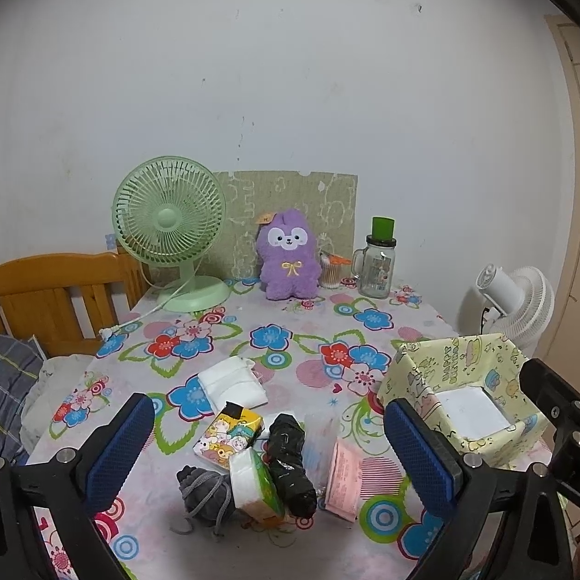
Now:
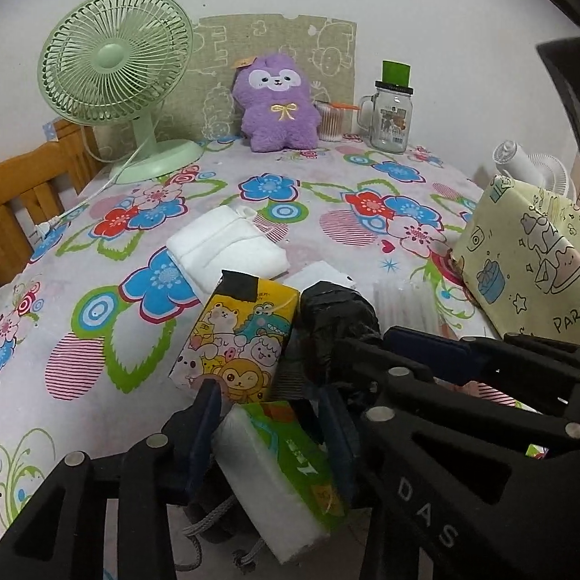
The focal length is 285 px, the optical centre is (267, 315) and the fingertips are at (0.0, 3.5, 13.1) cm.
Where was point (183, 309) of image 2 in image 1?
[204, 416]
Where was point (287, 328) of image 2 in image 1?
[252, 434]
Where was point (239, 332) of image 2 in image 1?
[229, 433]
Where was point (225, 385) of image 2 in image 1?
[217, 455]
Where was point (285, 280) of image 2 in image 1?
[260, 409]
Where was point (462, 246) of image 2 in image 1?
[382, 390]
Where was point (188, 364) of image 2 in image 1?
[202, 444]
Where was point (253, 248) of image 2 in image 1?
[247, 388]
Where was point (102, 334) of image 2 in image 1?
[154, 421]
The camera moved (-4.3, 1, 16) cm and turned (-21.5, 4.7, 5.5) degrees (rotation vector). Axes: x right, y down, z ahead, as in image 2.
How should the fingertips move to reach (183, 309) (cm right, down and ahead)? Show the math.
Same point in image 1: (204, 416)
Lens distortion: small
Corrected for the turn = (204, 416) rotated by (21.5, -4.7, -5.5) degrees = (188, 312)
Shift in x = 188 - 183 = 5 px, too small to triangulate
Estimated depth ~ 19.9 cm
Right of the camera ~ -6.0 cm
Down from the camera ~ -0.5 cm
Offset = (right, down, depth) - fingertips = (-6.0, -0.5, 19.9) - (0.0, 3.5, 13.1) = (-6.0, -4.0, 6.8) cm
Between the fingers? no
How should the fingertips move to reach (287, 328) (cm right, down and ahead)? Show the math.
Same point in image 1: (252, 434)
Lens distortion: small
Corrected for the turn = (252, 434) rotated by (21.5, -4.7, -5.5) degrees = (236, 323)
Shift in x = 236 - 287 = -51 px
Pixels from centre = 236 - 267 = -31 px
Depth = (focal length * move right - pixels from centre * move ahead) / shift = (285 * (-4.3) - (-31) * 16) / (-51) = (-1225.5 - (-496)) / (-51) = -729.5 / (-51) = 14.3 cm
Right of the camera = (x - centre x) * depth / focal length = (287 - 267) * 14.3 / 285 = 1.0 cm
Down from the camera = (y - centre y) * depth / focal length = (328 - 315) * 14.3 / 285 = 0.7 cm
Offset = (right, down, depth) - fingertips = (1.0, 0.7, 14.3) - (0.0, 3.5, 13.1) = (1.0, -2.8, 1.2) cm
Between the fingers? no
